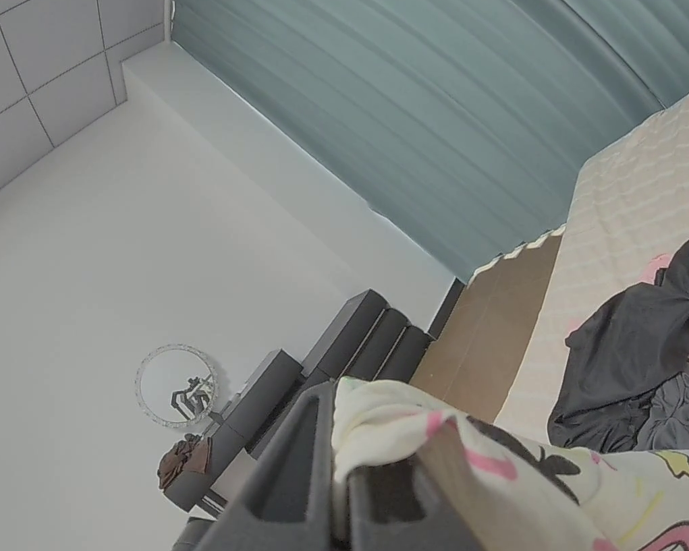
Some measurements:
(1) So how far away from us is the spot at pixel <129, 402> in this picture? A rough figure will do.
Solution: 6 feet
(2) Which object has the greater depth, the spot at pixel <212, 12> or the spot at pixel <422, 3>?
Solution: the spot at pixel <212, 12>
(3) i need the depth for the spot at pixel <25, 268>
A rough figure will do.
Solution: 6 feet
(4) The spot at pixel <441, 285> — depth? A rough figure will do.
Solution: 8 feet
